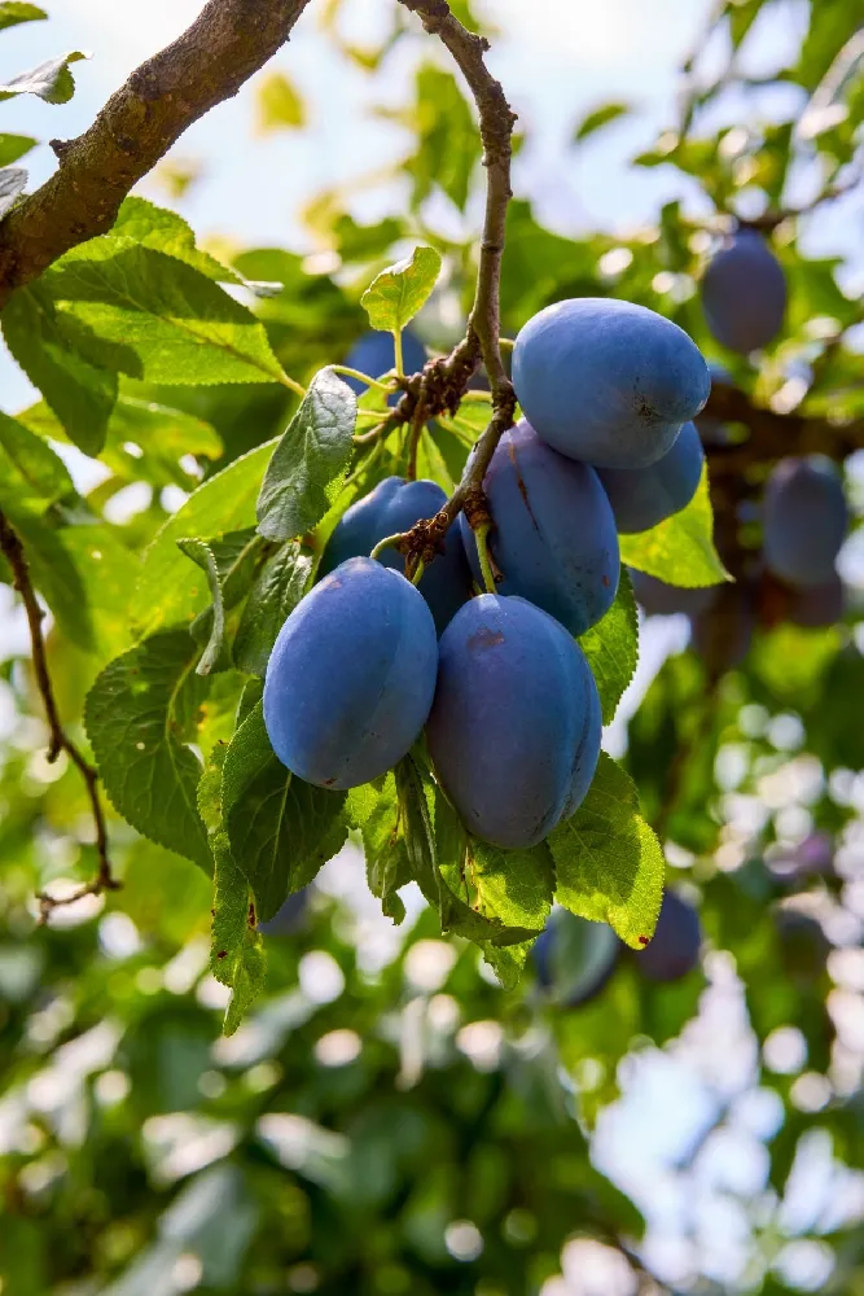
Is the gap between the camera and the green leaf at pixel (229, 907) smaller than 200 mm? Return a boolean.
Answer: False
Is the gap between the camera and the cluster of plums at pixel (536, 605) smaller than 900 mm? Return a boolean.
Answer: True
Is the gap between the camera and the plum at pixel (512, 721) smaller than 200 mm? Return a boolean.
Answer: False
